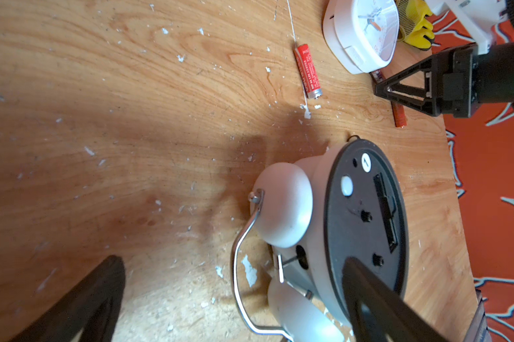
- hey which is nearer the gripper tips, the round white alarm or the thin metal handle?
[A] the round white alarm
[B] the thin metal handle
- [B] the thin metal handle
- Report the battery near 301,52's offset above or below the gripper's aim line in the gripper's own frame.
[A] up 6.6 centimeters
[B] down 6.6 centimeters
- [A] up 6.6 centimeters
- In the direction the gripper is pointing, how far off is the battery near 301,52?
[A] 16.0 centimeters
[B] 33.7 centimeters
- [A] 16.0 centimeters
